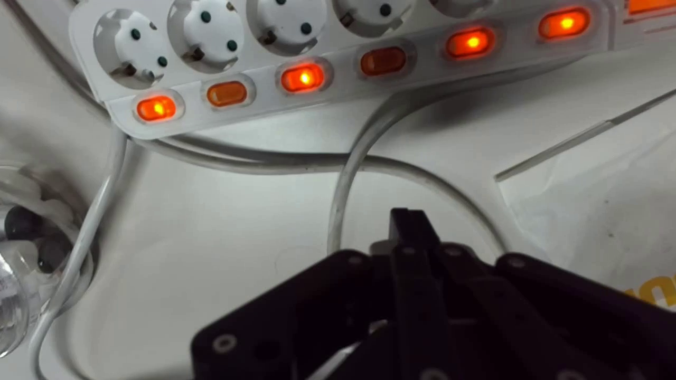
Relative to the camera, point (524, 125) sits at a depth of 24.5 cm.
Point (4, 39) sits 23.4 cm from the camera.
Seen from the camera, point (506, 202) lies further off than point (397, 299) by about 16.8 cm.
